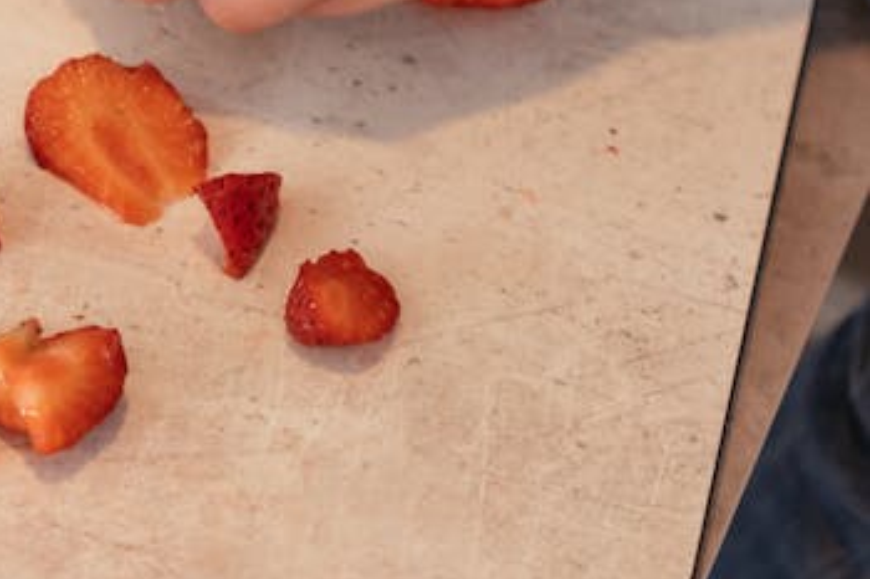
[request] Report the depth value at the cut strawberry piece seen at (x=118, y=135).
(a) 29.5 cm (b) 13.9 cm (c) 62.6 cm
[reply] (c)
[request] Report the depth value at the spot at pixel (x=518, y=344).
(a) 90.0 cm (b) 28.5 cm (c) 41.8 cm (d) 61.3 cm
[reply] (d)
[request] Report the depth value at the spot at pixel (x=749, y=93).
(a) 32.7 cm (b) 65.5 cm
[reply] (b)
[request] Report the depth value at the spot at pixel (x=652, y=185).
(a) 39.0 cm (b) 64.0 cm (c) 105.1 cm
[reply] (b)
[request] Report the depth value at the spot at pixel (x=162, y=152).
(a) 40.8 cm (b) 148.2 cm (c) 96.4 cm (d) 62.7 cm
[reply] (d)
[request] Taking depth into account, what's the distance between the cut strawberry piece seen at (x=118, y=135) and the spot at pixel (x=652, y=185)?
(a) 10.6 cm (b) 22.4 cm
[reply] (a)
